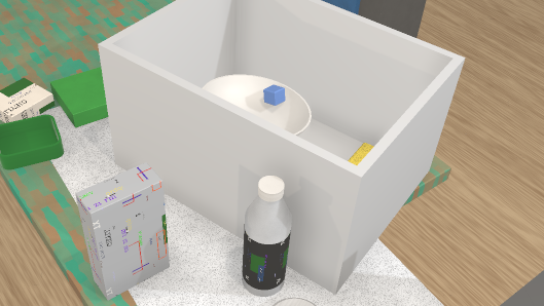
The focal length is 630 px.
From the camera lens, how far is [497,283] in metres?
1.842

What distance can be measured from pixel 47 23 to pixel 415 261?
3.999ft

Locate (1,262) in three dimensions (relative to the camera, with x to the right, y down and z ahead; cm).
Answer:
(-75.8, 30.7, 179.7)

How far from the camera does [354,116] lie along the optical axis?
1.038 meters

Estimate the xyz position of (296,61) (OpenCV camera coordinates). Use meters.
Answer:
(0.041, -0.152, 1.046)

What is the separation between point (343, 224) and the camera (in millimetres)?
747

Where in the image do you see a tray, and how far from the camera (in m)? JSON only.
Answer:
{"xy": [28, 142], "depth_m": 1.011}

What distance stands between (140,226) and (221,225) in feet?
0.551

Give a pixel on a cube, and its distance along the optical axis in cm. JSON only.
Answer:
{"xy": [274, 94], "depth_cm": 99.3}

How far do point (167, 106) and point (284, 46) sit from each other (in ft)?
0.959

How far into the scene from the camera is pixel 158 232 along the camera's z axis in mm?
794

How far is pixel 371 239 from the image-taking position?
878 mm

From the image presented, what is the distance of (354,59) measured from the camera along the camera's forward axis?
0.973 meters

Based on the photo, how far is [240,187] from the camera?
83.0cm

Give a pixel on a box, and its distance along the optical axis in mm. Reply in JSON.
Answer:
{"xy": [19, 102], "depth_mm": 1045}

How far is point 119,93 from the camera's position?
2.874 ft
